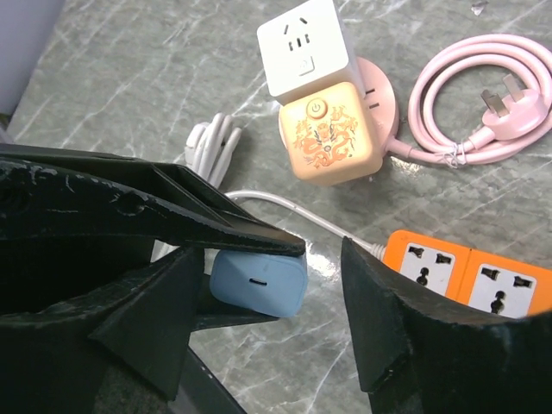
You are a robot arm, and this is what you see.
Query: Please estimate how far the orange power strip near (x=493, y=284) lies from the thin metal prong near (x=516, y=94). Give it in mm.
Result: About 132 millimeters.
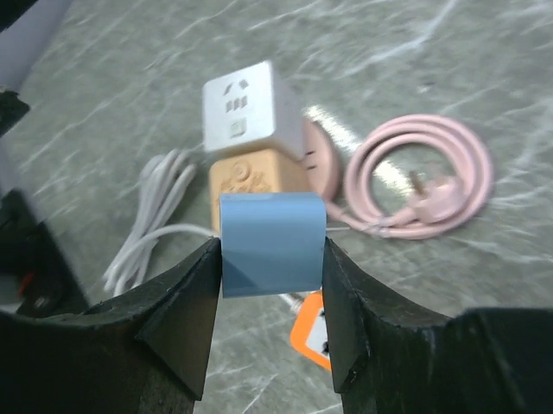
Query: Please estimate how far the beige cube socket near (x=260, y=172) lies from the white cube socket near (x=252, y=109). Give it in mm.
Result: About 46 millimeters.
